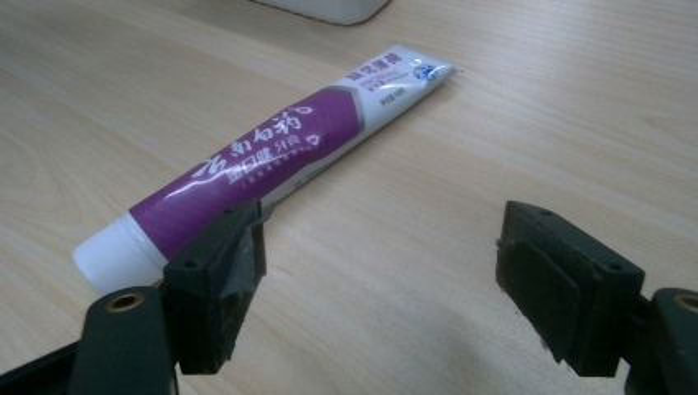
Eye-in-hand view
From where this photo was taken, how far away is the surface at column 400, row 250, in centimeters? The surface at column 400, row 250 sits about 15.1 cm away.
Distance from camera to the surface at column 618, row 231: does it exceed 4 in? yes
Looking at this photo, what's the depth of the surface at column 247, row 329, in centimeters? Looks like 13.6 cm.
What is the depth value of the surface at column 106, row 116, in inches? I'd say 8.4 in.
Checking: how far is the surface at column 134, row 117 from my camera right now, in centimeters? It's roughly 21.1 cm from the lens.
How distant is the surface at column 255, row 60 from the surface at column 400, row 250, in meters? I get 0.161 m.
